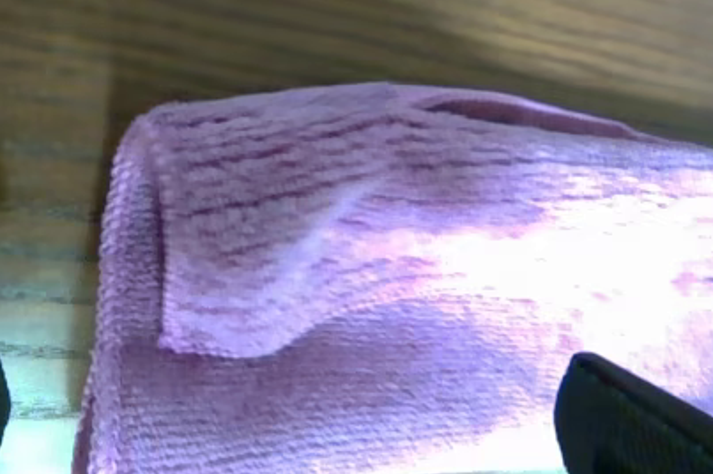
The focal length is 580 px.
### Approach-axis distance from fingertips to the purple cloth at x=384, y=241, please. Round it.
About 4cm.

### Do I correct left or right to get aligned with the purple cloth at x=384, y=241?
Right.

